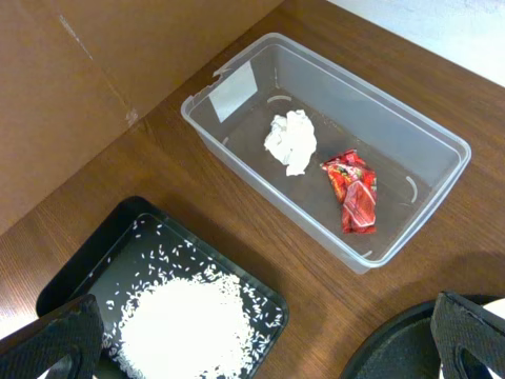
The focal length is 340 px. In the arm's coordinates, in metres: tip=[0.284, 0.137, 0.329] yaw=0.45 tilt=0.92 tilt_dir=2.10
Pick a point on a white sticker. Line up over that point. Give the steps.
White sticker: pixel (238, 88)
Spot straight below the gripper: (300, 348)
Error right in the image ≈ -0.079 m
Error up in the image ≈ 0.345 m
Image right, in the arm's axes = (cos(yaw), sin(yaw)) = (cos(0.45), sin(0.45)) = (0.900, 0.435)
Image up, in the arm's axes = (-sin(yaw), cos(yaw)) = (-0.435, 0.900)
Move = error right × image right + error up × image up = -0.079 × (0.900, 0.435) + 0.345 × (-0.435, 0.900) = (-0.221, 0.276) m
Target = tip + move = (0.284, 0.137) + (-0.221, 0.276) = (0.063, 0.413) m
Distance to move = √((-0.221)² + 0.276²) = 0.354 m
Lined up already (within 0.02 m)? 0.354 ≥ 0.02, so no
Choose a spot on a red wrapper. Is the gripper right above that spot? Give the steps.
Red wrapper: pixel (351, 177)
Spot straight below the gripper: (300, 348)
Error right in the image ≈ 0.075 m
Error up in the image ≈ 0.204 m
Image right, in the arm's axes = (cos(yaw), sin(yaw)) = (cos(0.45), sin(0.45)) = (0.900, 0.435)
Image up, in the arm's axes = (-sin(yaw), cos(yaw)) = (-0.435, 0.900)
Move = error right × image right + error up × image up = 0.075 × (0.900, 0.435) + 0.204 × (-0.435, 0.900) = (-0.021, 0.216) m
Target = tip + move = (0.284, 0.137) + (-0.021, 0.216) = (0.263, 0.353) m
Distance to move = √((-0.021)² + 0.216²) = 0.217 m
Lined up (within 0.02 m)? 0.217 ≥ 0.02, so no
